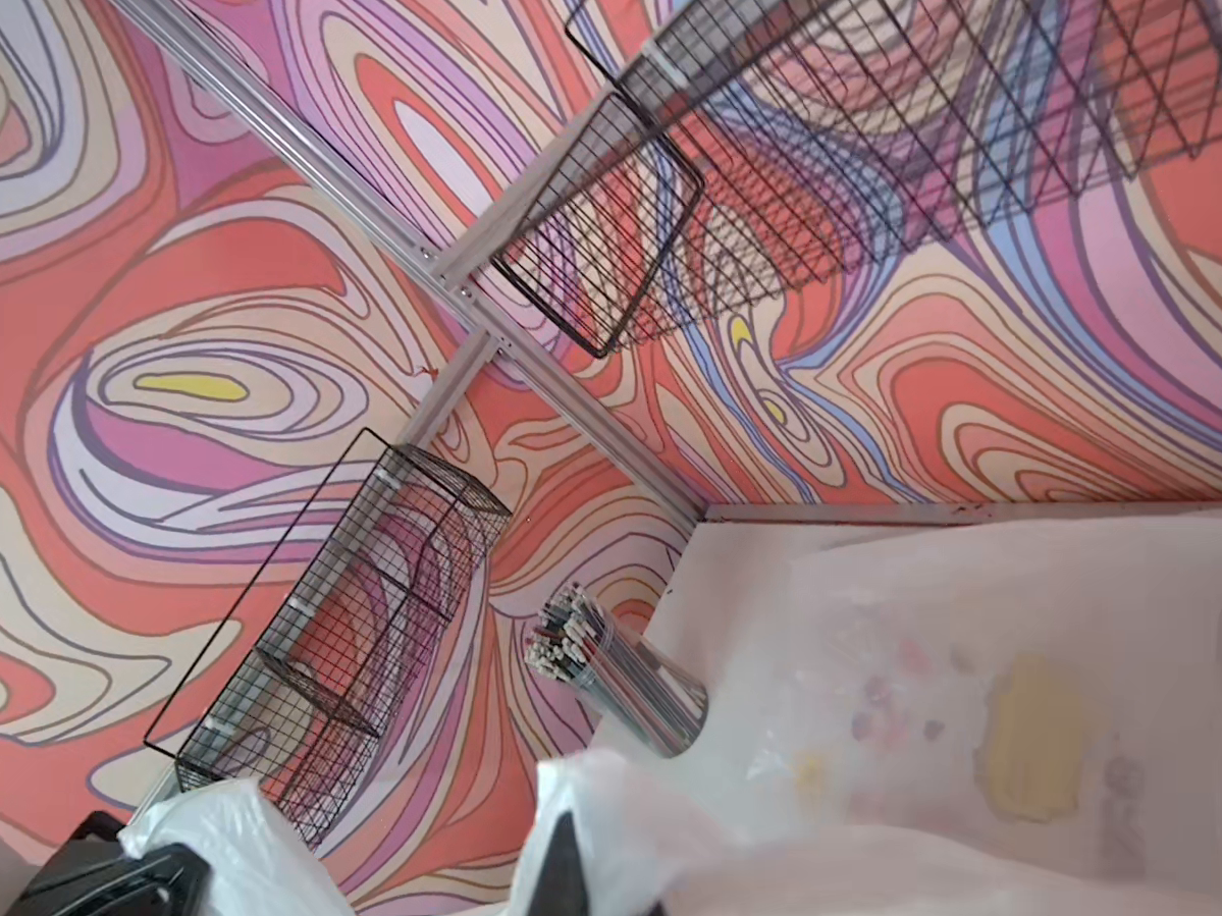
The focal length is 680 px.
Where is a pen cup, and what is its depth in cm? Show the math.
Location: (621, 683)
Edges: (540, 616), (703, 727)
Size in the image = √((703 − 540)² + (727 − 616)²) = 197 px
Actual size ≈ 20.0 cm
Distance from the camera = focal length × actual size ÷ size in the image = 680 × 20.0 ÷ 197 = 69.0 cm
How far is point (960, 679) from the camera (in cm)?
53.0
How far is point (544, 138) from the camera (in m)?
0.587
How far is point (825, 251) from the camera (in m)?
0.525
